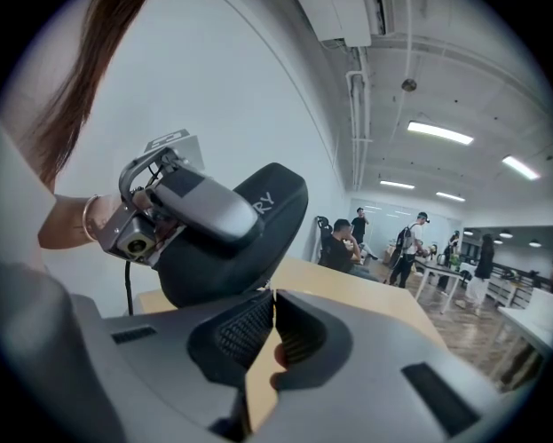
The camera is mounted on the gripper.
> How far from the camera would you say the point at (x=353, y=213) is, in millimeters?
The camera is 4166 millimeters from the point at (x=353, y=213).
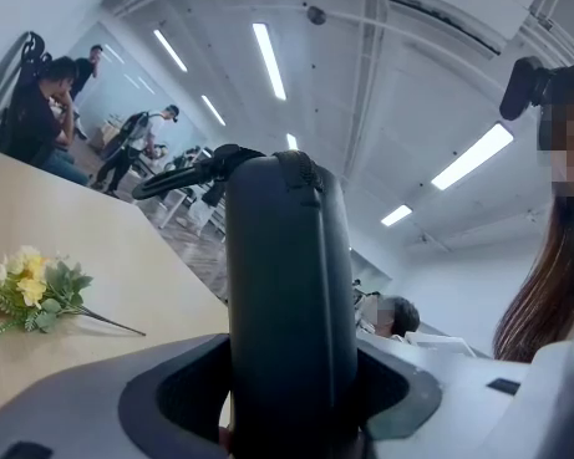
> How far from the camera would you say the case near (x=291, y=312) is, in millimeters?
The camera is 73 millimeters from the case near (x=291, y=312).
